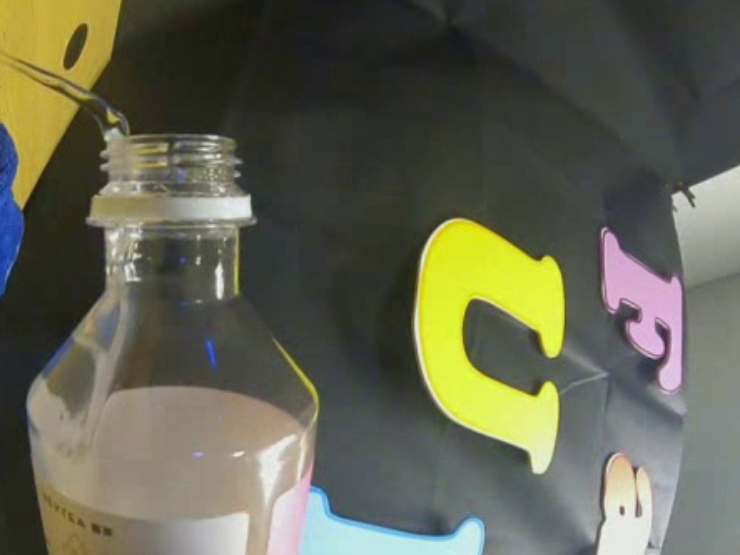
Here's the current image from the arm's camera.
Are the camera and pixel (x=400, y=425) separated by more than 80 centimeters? no
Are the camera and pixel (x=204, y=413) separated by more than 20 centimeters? no
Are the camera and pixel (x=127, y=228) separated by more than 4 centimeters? yes
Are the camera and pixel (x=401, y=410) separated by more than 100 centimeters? no
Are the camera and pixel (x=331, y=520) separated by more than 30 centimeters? yes
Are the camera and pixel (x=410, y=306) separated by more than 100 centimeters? no
